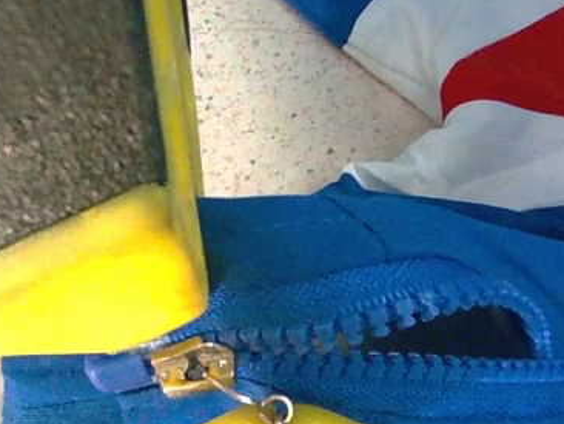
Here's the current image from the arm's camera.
**Question:** Depth estimate for the surface at (x=521, y=74), please. No need to be exact. Write numbers in words.
**Answer:** Thirty centimetres.

**Question:** What depth would a depth sensor at the camera report for the surface at (x=198, y=347)? No need to be exact. Write numbers in words.
**Answer:** Ten centimetres.

**Question:** What is the distance between the camera and the surface at (x=364, y=59)? No need to be exact. Write numbers in words.
**Answer:** Thirty-three centimetres.

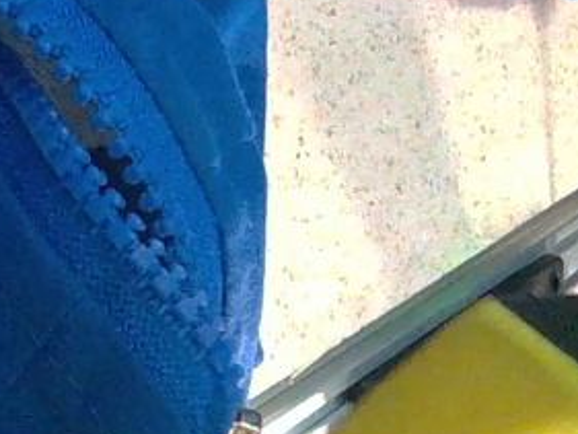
**Question:** Depth estimate for the surface at (x=142, y=126), please. No need to be exact. Write numbers in words.
**Answer:** Ten centimetres.

**Question:** What depth would a depth sensor at the camera report for the surface at (x=467, y=371)? No need to be exact. Write numbers in words.
**Answer:** Eleven centimetres.

**Question:** What is the distance between the camera and the surface at (x=422, y=319)? No need to be exact. Write numbers in words.
**Answer:** Forty-two centimetres.

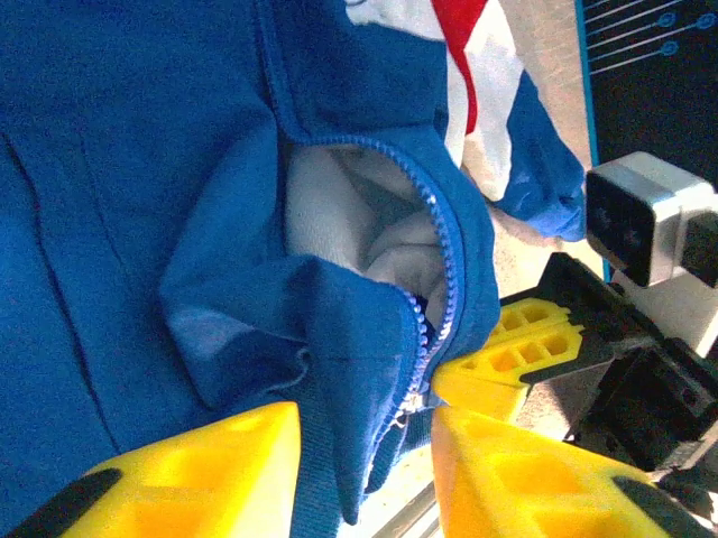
**Question:** Depth estimate for the surface at (x=622, y=209), please. No need to be exact. Write numbers in words.
**Answer:** Seventeen centimetres.

**Question:** What depth would a depth sensor at the camera report for the surface at (x=460, y=95)? No need to be exact. Write numbers in words.
**Answer:** Twenty-six centimetres.

**Question:** What is the distance between the camera and the surface at (x=480, y=144)? No need to be exact. Write numbers in words.
**Answer:** Thirty-one centimetres.

